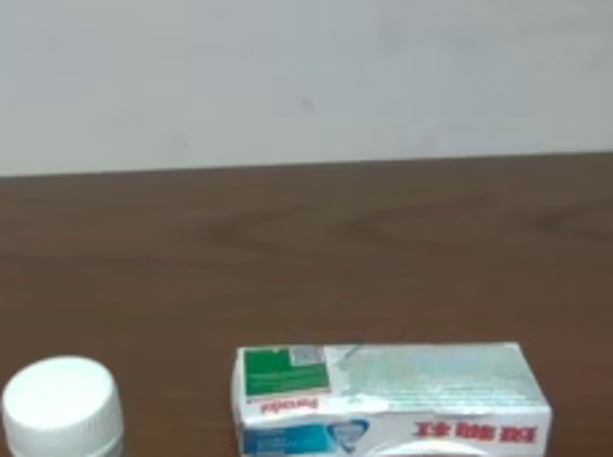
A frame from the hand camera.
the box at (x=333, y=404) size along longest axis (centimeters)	12
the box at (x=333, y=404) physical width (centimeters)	5
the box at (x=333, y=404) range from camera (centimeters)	33
